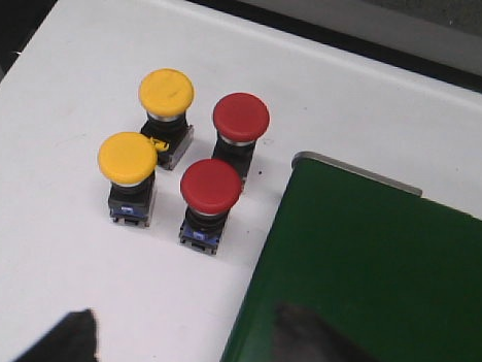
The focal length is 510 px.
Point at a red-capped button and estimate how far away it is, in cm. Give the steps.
Location: (211, 185)
Edges: (190, 166), (231, 207)
Apparent size = sqrt((231 - 190)**2 + (207 - 166)**2) = 58 px
Physical size ~ 3.8 cm
Distance from the camera = focal length * physical size / apparent size = 510 * 3.8 / 58 = 33.4 cm
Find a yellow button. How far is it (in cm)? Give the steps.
Location: (166, 93)
Edges: (139, 92), (193, 92)
Apparent size = 193 - 139 = 54 px
Physical size ~ 3.6 cm
Distance from the camera = focal length * physical size / apparent size = 510 * 3.6 / 54 = 34.0 cm
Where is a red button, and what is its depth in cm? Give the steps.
Location: (241, 118)
Edges: (213, 117), (269, 117)
Apparent size = 269 - 213 = 56 px
Physical size ~ 3.7 cm
Distance from the camera = focal length * physical size / apparent size = 510 * 3.7 / 56 = 33.7 cm
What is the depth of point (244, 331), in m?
0.288
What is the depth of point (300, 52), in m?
0.460
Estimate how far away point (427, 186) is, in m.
0.408
